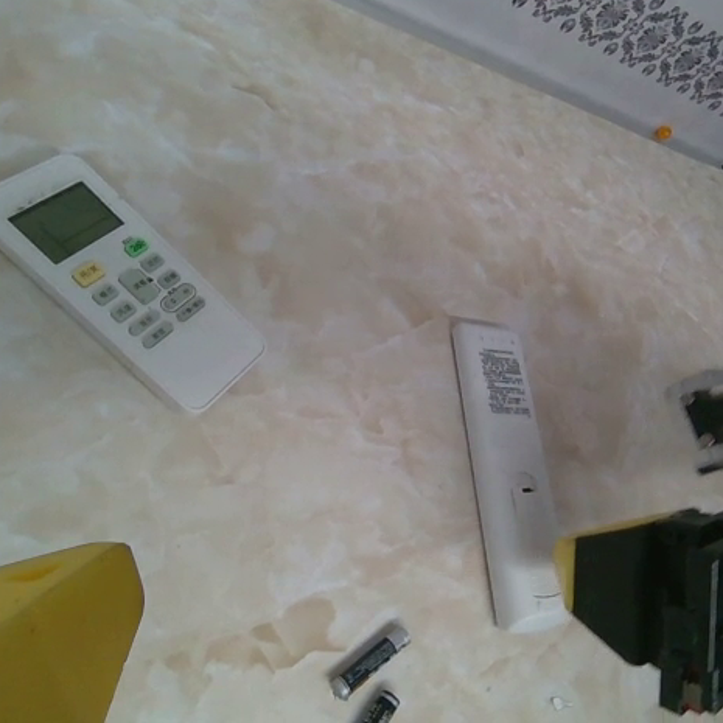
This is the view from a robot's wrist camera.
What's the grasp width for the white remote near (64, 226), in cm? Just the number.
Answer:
5.6
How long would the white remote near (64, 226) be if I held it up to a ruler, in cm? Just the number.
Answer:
13.0
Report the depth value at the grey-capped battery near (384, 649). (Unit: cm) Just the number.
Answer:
28.8
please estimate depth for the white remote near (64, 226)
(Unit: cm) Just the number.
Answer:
27.0
